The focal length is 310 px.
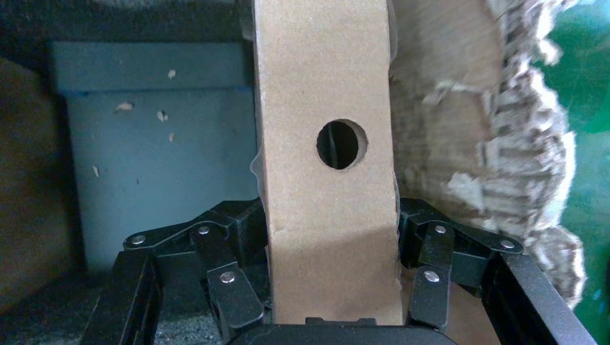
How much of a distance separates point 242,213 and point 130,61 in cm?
22.6

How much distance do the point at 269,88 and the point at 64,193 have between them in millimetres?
272

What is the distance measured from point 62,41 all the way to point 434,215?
1.010ft

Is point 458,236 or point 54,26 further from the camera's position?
point 54,26

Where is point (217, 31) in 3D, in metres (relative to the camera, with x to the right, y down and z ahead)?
(-0.075, -0.121, 0.261)

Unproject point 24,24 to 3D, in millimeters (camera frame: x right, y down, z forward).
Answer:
(-203, -109, 224)

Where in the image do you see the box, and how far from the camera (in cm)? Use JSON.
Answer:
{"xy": [324, 93], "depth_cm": 11.6}

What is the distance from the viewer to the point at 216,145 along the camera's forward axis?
30.7 centimetres

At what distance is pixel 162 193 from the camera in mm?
301

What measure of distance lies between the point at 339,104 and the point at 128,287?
0.09 metres

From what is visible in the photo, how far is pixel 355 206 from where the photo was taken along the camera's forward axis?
12.1cm

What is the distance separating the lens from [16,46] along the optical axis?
243mm

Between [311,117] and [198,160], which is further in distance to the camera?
[198,160]

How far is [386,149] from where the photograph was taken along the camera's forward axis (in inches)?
4.77

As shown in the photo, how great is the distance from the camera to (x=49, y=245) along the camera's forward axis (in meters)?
0.28

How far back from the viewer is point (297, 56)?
0.11 meters

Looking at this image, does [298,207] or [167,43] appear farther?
[167,43]

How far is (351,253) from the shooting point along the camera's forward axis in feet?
0.40
